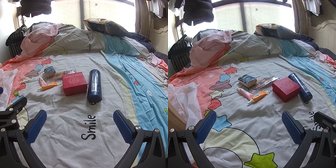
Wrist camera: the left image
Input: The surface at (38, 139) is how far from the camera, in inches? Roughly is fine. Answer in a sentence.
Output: The distance from the camera to the surface at (38, 139) is 5 inches.
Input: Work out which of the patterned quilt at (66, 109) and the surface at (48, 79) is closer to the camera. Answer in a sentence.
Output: Looking at the patterned quilt at (66, 109) and the surface at (48, 79), what sits nearer the lens is the patterned quilt at (66, 109).
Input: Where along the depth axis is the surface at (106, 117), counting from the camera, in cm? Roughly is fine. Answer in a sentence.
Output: Relative to the camera, the surface at (106, 117) sits at a depth of 19 centimeters.
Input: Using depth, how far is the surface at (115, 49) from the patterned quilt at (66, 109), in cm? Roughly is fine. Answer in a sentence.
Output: A string stretched from the surface at (115, 49) to the patterned quilt at (66, 109) would measure 54 centimeters.
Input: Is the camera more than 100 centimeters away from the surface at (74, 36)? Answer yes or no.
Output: No.
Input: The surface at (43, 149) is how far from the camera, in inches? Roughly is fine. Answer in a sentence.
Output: From the viewpoint of this photo, the surface at (43, 149) is 5 inches away.
